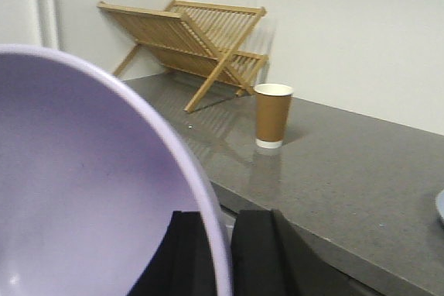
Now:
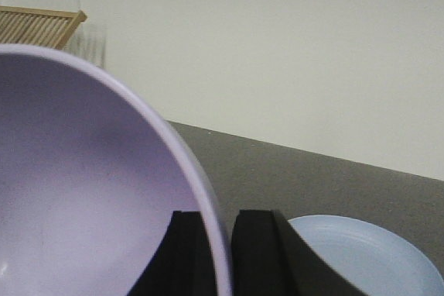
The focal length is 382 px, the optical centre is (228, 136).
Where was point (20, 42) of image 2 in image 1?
[205, 32]
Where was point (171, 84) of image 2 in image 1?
[331, 72]
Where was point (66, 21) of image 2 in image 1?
[248, 15]
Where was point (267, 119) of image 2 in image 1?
[424, 109]
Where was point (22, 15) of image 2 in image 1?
[210, 10]
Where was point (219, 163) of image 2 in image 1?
[379, 142]
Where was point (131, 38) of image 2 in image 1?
[299, 31]
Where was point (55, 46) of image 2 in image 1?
[241, 36]
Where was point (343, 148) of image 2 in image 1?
out of view
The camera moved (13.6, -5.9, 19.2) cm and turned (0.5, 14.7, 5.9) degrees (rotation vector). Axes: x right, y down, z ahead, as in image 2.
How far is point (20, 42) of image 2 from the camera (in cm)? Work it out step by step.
Same point in image 1: (205, 32)
Lens distortion: small
Without the rotation = (205, 32) rotated by (-0.5, -14.7, -5.9) degrees = (92, 38)
Shift in x = 92 - 20 = 72 px
Pixels from centre = 92 - 228 = -136 px
Depth = (focal length * move right - pixels from centre * move ahead) / shift = (382 * 13.6 - (-136) * 19.2) / 72 = (5195.2 - (-2611.2)) / 72 = 7806.4 / 72 = 108.4 cm
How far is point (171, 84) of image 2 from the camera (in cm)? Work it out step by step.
Same point in image 1: (331, 72)
Lens distortion: small
Without the rotation = (331, 72) rotated by (-0.5, -14.7, -5.9) degrees = (224, 73)
Shift in x = 224 - 171 = 53 px
Pixels from centre = 224 - 228 = -4 px
Depth = (focal length * move right - pixels from centre * move ahead) / shift = (382 * 13.6 - (-4) * 19.2) / 53 = (5195.2 - (-76.8)) / 53 = 5272 / 53 = 99.5 cm
